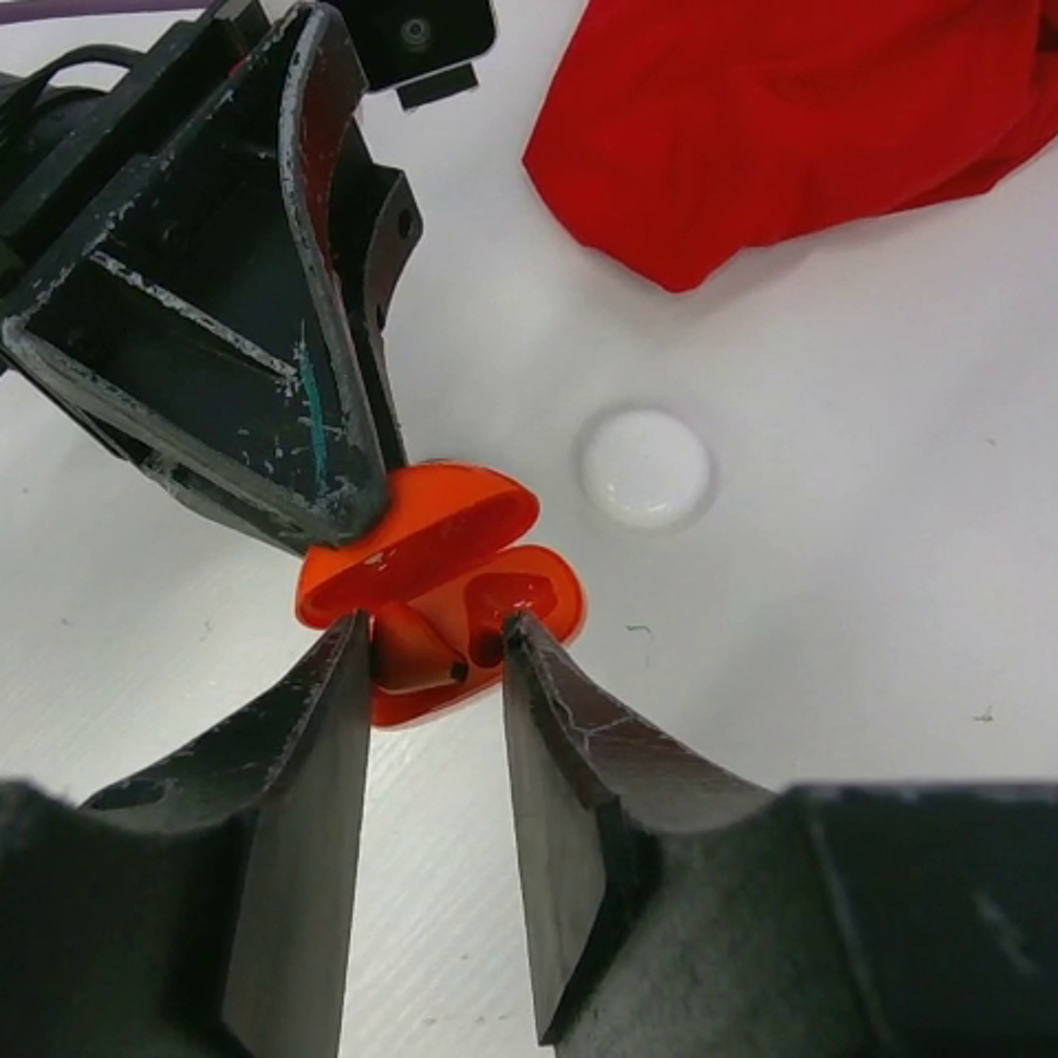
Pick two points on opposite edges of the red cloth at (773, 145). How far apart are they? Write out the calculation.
Real size ≈ 21.4 cm
Edges: (530, 145), (1041, 145)
Size in pixels = 1041 - 530 = 511 px
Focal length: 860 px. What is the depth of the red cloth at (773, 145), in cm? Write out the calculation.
Distance from the camera = focal length * real size / size in pixels = 860 * 21.4 / 511 = 36.0 cm
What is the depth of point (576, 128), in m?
0.383
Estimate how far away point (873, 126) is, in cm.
32.7
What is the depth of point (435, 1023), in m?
0.303
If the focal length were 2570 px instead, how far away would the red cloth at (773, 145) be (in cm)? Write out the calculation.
Distance from the camera = focal length * real size / size in pixels = 2570 * 21.4 / 511 = 107.6 cm
